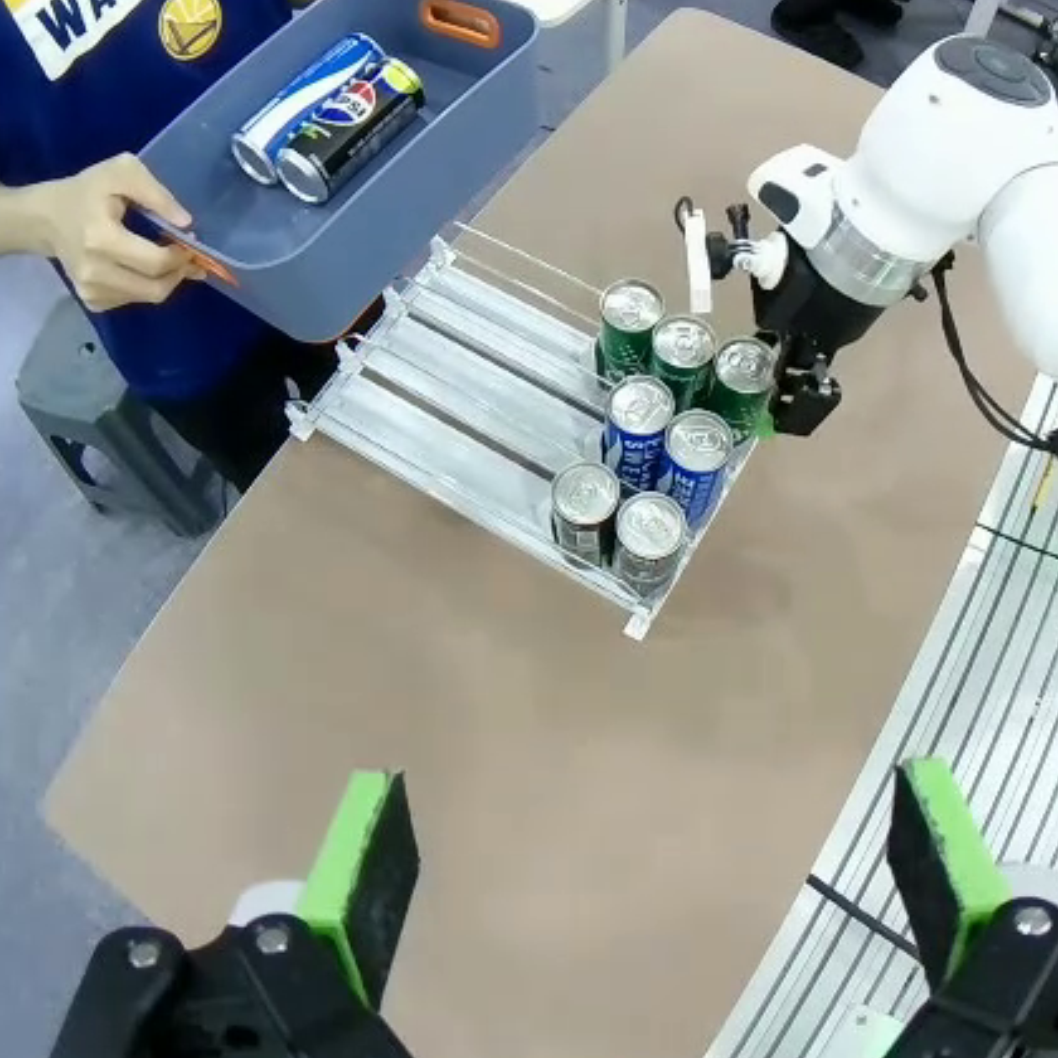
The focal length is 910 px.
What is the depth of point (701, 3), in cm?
234.7
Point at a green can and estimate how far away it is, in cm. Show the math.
Location: (681, 341)
Opposite edges: (651, 360), (711, 366)
Apparent size = sqrt((711 - 651)^2 + (366 - 360)^2) = 60 px
Physical size ≈ 4.7 cm
Depth = focal length * physical size / apparent size = 910 * 4.7 / 60 = 71.3 cm
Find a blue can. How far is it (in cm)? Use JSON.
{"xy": [641, 401], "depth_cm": 68.1}
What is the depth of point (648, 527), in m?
0.661
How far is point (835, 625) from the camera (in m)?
0.774
